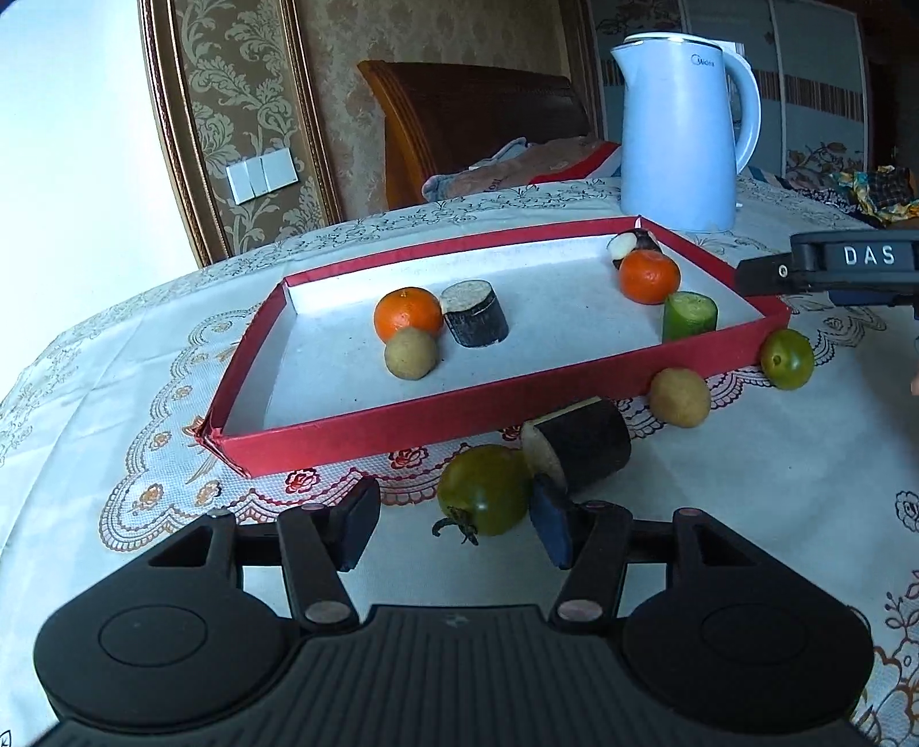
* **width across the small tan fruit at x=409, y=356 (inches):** 1.2
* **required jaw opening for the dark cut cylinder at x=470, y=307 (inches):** 1.3
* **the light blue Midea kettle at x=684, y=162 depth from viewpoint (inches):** 14.8
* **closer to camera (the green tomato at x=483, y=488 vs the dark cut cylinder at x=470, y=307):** green tomato
